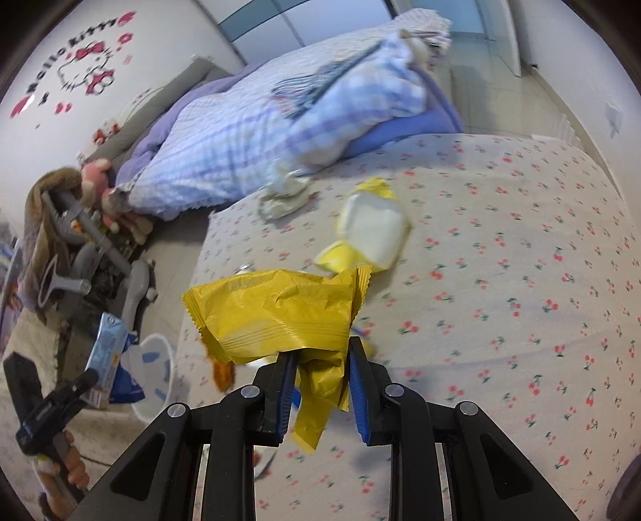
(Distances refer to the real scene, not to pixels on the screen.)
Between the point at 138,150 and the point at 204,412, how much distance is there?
169.1 centimetres

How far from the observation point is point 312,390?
0.11 meters

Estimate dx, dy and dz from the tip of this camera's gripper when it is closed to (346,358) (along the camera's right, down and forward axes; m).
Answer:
(0.010, -0.002, -0.021)

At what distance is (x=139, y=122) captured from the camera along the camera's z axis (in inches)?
44.33

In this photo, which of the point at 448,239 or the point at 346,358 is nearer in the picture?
the point at 346,358

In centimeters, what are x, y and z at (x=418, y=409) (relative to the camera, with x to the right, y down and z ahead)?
(3.1, 4.0, 6.7)

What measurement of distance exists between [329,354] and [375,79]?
314mm

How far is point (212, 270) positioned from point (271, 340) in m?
0.34

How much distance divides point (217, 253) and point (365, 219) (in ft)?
0.96

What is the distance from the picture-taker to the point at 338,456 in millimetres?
186

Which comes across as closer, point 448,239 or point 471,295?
point 471,295

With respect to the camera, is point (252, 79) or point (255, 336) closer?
point (255, 336)

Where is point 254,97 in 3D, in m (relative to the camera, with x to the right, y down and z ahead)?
(-0.168, -0.455, 0.468)

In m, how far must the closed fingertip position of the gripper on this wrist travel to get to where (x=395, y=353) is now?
0.11

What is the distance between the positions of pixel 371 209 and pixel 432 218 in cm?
8.0

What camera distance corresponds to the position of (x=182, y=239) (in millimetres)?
1188

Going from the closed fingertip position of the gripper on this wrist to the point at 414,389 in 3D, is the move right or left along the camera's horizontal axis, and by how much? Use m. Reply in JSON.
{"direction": "right", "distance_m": 0.079}

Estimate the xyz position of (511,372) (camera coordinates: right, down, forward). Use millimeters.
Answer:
(164, 79, 158)

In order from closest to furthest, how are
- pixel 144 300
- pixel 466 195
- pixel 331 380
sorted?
pixel 331 380 < pixel 466 195 < pixel 144 300

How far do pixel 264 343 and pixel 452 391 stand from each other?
0.545ft

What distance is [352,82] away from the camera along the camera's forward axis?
23.8cm

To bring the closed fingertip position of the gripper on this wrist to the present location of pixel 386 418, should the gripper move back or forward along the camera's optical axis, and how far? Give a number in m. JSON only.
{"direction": "back", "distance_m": 0.060}

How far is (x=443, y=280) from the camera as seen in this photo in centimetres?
22.3

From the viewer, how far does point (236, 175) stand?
50.7 centimetres

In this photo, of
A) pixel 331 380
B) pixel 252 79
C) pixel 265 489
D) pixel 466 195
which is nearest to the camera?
pixel 331 380

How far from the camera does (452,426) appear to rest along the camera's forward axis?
0.201ft

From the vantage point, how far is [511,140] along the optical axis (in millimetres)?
241
